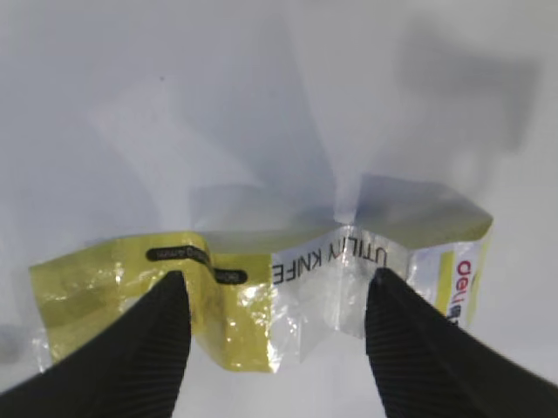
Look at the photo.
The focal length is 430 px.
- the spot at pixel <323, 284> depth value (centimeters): 14
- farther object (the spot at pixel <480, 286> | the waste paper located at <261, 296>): spot at pixel <480, 286>
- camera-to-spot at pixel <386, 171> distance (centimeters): 13
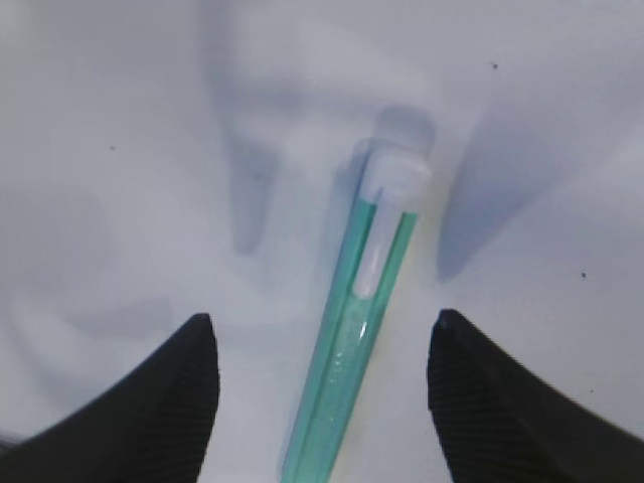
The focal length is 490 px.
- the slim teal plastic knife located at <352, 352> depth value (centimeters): 14
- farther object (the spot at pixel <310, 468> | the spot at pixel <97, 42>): spot at pixel <310, 468>
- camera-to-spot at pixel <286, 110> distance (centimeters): 12
